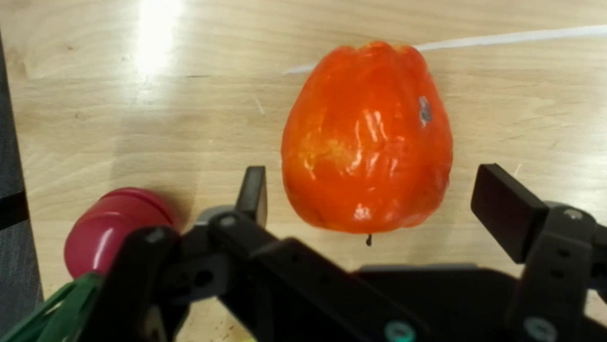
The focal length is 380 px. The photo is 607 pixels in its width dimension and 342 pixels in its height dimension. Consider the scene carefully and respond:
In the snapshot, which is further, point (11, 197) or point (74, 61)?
point (11, 197)

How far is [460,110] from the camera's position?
0.20 metres

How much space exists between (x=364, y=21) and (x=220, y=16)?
7.9cm

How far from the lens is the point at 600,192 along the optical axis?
0.20 metres

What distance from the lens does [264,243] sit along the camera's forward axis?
0.10 m

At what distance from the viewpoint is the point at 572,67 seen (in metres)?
0.19

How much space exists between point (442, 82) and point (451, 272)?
0.14 meters

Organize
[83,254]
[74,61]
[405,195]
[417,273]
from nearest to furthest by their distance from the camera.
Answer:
[417,273] < [405,195] < [83,254] < [74,61]

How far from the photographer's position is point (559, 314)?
0.234ft

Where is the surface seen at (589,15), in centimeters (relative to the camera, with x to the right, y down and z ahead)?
(14.5, -7.9, 18.7)

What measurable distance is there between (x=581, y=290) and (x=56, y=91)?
0.26 m

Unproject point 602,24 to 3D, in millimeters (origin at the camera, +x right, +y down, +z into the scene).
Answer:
(151, -74, 187)

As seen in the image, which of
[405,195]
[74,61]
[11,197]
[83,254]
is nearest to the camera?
[405,195]

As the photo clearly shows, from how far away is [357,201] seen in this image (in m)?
0.13

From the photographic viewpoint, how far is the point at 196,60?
213mm

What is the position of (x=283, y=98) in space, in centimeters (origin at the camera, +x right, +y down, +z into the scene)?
(-1.1, -4.1, 21.0)

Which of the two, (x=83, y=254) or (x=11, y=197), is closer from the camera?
(x=83, y=254)

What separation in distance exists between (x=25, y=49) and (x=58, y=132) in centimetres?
4.9

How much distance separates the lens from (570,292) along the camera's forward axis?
77mm

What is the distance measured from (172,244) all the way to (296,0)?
0.15 metres

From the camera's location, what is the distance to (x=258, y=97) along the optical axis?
212 mm

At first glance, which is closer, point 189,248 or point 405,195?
point 189,248

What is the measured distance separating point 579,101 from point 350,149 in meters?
0.14
